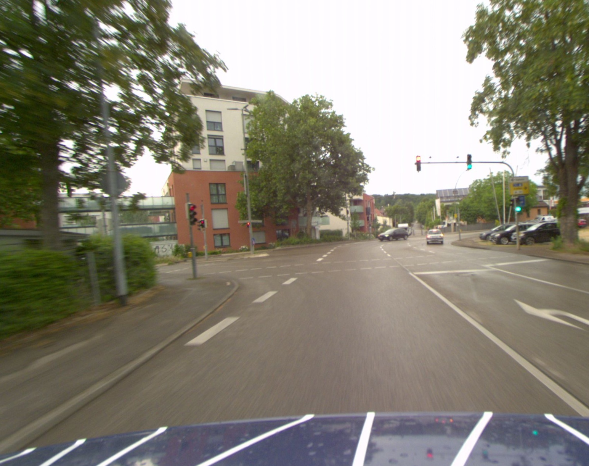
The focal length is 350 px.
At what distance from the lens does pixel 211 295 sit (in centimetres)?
1030

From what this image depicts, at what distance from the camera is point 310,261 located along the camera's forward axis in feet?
66.4

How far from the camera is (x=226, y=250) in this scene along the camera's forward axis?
42279 millimetres

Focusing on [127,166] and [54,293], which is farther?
[127,166]

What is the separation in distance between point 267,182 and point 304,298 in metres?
29.7

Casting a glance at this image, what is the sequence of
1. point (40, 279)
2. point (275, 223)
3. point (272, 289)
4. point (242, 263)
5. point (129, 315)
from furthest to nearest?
point (275, 223) → point (242, 263) → point (272, 289) → point (129, 315) → point (40, 279)

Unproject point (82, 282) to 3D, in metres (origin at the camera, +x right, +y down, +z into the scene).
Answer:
(-4.37, 1.07, 8.65)

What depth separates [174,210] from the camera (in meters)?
42.8

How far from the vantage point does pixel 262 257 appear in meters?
26.1

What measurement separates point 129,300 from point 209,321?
3.73 m

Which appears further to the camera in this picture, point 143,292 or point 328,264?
point 328,264

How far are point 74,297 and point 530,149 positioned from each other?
23117 mm

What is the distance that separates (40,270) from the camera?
281 inches

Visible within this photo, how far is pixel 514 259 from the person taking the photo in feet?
50.2

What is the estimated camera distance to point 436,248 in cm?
2562

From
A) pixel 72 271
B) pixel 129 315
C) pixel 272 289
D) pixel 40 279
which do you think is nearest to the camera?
pixel 40 279

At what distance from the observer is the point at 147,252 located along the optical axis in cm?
1241

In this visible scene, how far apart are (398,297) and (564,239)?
548 inches

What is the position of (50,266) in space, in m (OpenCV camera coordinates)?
(-4.18, 0.62, 7.31)

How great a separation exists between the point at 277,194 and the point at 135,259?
90.0ft

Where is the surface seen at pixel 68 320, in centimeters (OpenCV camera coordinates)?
(-401, 162, 749)

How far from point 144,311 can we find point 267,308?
2.91 m

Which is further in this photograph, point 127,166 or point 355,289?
point 127,166
